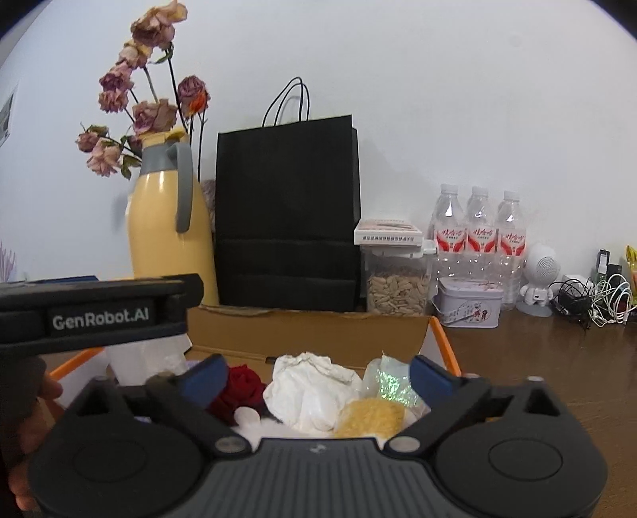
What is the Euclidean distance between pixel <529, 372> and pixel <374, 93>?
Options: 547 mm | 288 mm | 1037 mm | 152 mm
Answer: 547 mm
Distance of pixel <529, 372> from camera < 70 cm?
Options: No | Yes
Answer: Yes
